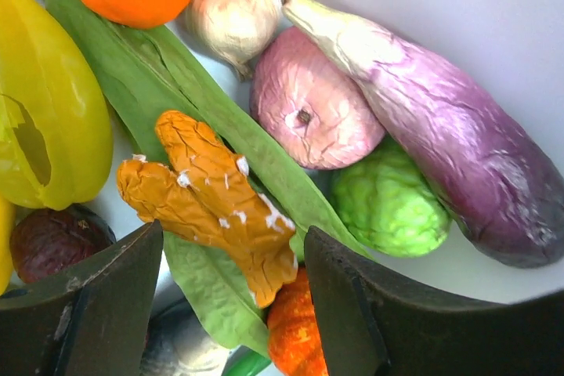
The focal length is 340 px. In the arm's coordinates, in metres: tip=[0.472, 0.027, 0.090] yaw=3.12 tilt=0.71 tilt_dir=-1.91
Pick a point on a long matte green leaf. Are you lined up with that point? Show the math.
Long matte green leaf: at (215, 289)
Going straight down, the gripper lands at: (231, 233)
Offset right in the picture ~ -0.002 m
Offset up in the picture ~ -0.039 m
Picture right, in the arm's axes = (cos(yaw), sin(yaw)) = (cos(3.12), sin(3.12)) = (-1.000, 0.022)
Picture up, in the arm's axes = (-sin(yaw), cos(yaw)) = (-0.022, -1.000)
Move = offset right * picture right + offset up * picture up = -0.002 * (-1.000, 0.022) + (-0.039) * (-0.022, -1.000) = (0.003, 0.039) m
Target = tip + move = (0.472, 0.027) + (0.003, 0.039) = (0.475, 0.066) m
Distance to move = sqrt(0.003**2 + 0.039**2) = 0.039 m
Lined up (within 0.02 m)? 0.039 >= 0.02, so no
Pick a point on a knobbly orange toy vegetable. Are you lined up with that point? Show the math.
Knobbly orange toy vegetable: at (206, 205)
Going straight down, the gripper lands at: (231, 233)
Offset right in the picture ~ -0.011 m
Offset up in the picture ~ 0.015 m
Picture right, in the arm's axes = (cos(yaw), sin(yaw)) = (cos(3.12), sin(3.12)) = (-1.000, 0.022)
Picture up, in the arm's axes = (-sin(yaw), cos(yaw)) = (-0.022, -1.000)
Move = offset right * picture right + offset up * picture up = -0.011 * (-1.000, 0.022) + 0.015 * (-0.022, -1.000) = (0.011, -0.015) m
Target = tip + move = (0.472, 0.027) + (0.011, -0.015) = (0.483, 0.012) m
Distance to move = sqrt(0.011**2 + (-0.015)**2) = 0.019 m
Lined up (within 0.02 m)? 0.019 < 0.02, so yes
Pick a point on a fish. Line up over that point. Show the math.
Fish: at (182, 352)
Going straight down, the gripper lands at: (231, 233)
Offset right in the picture ~ -0.020 m
Offset up in the picture ~ -0.082 m
Picture right, in the arm's axes = (cos(yaw), sin(yaw)) = (cos(3.12), sin(3.12)) = (-1.000, 0.022)
Picture up, in the arm's axes = (-sin(yaw), cos(yaw)) = (-0.022, -1.000)
Move = offset right * picture right + offset up * picture up = -0.020 * (-1.000, 0.022) + (-0.082) * (-0.022, -1.000) = (0.022, 0.082) m
Target = tip + move = (0.472, 0.027) + (0.022, 0.082) = (0.494, 0.109) m
Distance to move = sqrt(0.022**2 + 0.082**2) = 0.085 m
Lined up before moving (within 0.02 m)? 0.085 >= 0.02, so no
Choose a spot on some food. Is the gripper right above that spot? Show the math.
Food: at (28, 98)
Going straight down, the gripper lands at: (231, 233)
Offset right in the picture ~ -0.080 m
Offset up in the picture ~ 0.058 m
Picture right, in the arm's axes = (cos(yaw), sin(yaw)) = (cos(3.12), sin(3.12)) = (-1.000, 0.022)
Picture up, in the arm's axes = (-sin(yaw), cos(yaw)) = (-0.022, -1.000)
Move = offset right * picture right + offset up * picture up = -0.080 * (-1.000, 0.022) + 0.058 * (-0.022, -1.000) = (0.079, -0.060) m
Target = tip + move = (0.472, 0.027) + (0.079, -0.060) = (0.551, -0.033) m
Distance to move = sqrt(0.079**2 + (-0.060)**2) = 0.099 m
Lined up (within 0.02 m)? 0.099 >= 0.02, so no
